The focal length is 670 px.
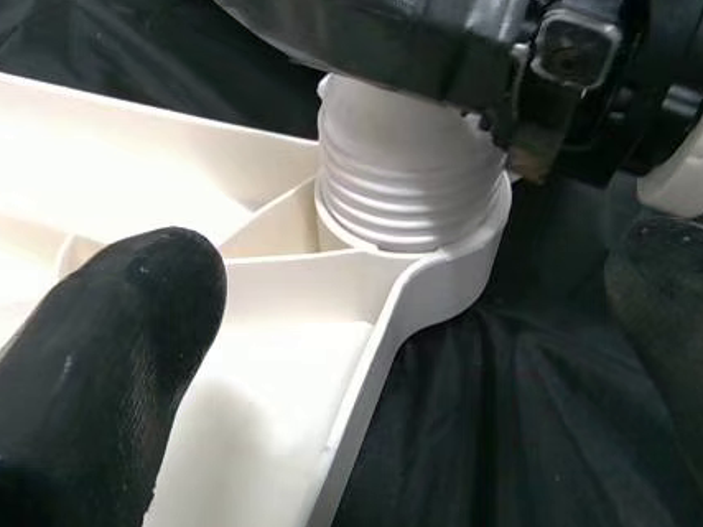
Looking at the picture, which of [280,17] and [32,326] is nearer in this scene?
[32,326]

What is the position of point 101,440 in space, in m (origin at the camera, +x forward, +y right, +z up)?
(0.062, -0.023, -0.016)

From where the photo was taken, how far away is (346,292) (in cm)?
16.8

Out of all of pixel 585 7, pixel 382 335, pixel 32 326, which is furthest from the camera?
pixel 382 335

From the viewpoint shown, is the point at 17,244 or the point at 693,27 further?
the point at 17,244

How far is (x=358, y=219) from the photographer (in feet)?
0.550

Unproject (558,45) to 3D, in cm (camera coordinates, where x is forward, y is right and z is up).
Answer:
(10.1, 3.2, 3.4)

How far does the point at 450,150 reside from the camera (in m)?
0.150

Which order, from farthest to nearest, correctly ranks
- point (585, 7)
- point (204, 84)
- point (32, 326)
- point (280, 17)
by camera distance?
point (204, 84) > point (280, 17) > point (585, 7) > point (32, 326)

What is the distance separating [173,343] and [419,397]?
0.102 metres

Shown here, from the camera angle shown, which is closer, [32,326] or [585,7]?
[32,326]

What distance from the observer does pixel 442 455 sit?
0.537ft

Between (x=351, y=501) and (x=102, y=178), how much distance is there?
13.3 cm

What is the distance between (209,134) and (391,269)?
0.277ft

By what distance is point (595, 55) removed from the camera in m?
0.100

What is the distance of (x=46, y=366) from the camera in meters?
0.062

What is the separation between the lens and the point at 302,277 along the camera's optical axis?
0.165 metres

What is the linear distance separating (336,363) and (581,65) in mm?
92

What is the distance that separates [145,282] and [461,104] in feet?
0.215

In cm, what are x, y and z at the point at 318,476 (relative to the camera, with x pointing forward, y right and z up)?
(13.8, -0.7, -4.3)

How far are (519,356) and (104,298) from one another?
0.122 metres

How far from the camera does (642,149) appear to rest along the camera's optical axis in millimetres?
118

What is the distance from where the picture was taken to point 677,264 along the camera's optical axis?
81 millimetres
